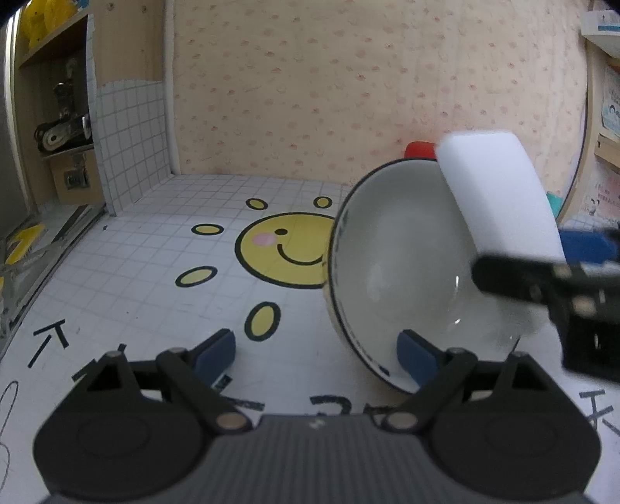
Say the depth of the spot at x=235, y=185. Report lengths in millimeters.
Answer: 351
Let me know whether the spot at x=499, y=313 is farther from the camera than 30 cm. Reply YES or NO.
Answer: NO
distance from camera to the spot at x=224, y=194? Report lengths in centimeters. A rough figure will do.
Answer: 33
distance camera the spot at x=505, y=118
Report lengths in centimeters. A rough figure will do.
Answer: 28
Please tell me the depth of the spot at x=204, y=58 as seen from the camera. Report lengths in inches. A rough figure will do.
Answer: 11
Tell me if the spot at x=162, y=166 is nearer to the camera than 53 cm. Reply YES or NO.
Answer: YES
